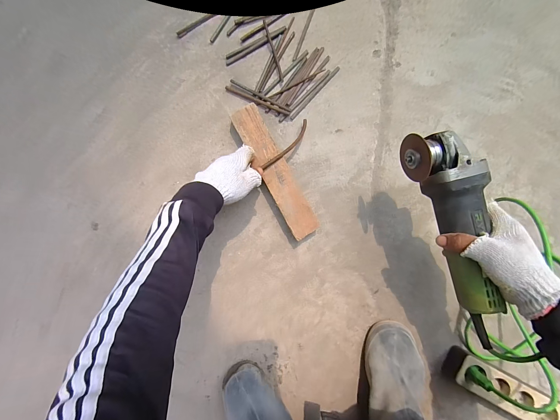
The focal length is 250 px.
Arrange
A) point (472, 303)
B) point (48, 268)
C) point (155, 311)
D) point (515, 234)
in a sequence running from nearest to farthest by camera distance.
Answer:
point (155, 311), point (515, 234), point (472, 303), point (48, 268)

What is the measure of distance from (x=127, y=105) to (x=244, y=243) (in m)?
0.39

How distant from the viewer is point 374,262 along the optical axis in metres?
0.51

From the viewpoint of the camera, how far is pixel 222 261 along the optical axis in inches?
20.22

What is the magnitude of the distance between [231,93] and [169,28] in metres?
0.20

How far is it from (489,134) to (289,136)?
16.41 inches

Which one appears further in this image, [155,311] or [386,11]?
[386,11]

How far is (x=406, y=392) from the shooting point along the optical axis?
0.43 m

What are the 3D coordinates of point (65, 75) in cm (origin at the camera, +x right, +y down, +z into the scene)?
(-46.9, -29.3, 55.0)

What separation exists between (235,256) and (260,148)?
220 millimetres

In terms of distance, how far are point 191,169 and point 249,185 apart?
19.0 centimetres

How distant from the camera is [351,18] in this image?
0.54 meters

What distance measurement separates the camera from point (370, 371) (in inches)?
18.11

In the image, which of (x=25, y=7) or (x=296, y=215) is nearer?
(x=296, y=215)

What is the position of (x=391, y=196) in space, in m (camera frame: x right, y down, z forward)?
(0.231, -0.028, 0.520)

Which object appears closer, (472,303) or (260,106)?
(472,303)

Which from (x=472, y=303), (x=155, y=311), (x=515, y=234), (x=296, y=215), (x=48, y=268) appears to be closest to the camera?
(x=155, y=311)

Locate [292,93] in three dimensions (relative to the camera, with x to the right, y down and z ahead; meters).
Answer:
(0.026, -0.244, 0.526)

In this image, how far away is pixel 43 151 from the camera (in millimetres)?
542

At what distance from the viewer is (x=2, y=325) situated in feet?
1.67

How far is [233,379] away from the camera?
0.46 m

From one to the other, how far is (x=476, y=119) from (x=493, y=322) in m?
0.41

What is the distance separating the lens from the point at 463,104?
0.53 m
